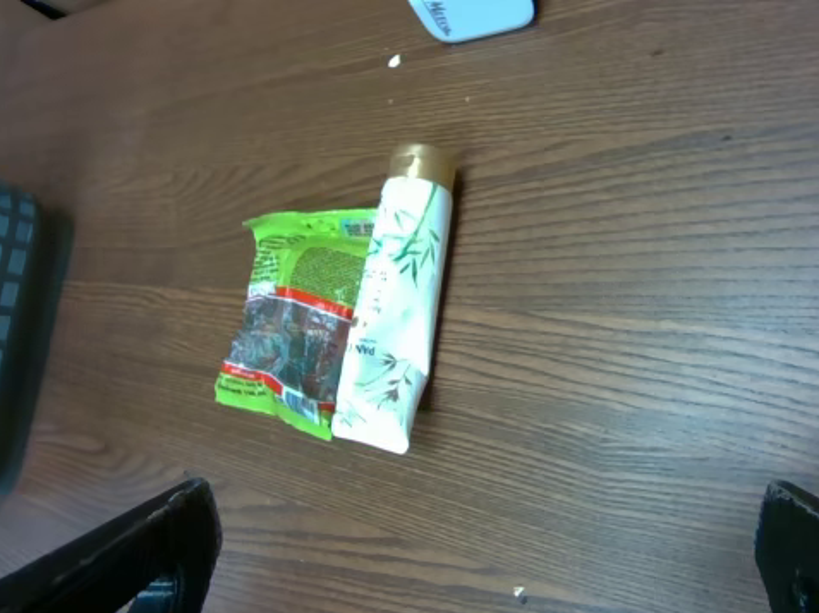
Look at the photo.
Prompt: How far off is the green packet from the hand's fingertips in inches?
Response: Measured at the fingertips, my distance to the green packet is 14.2 inches.

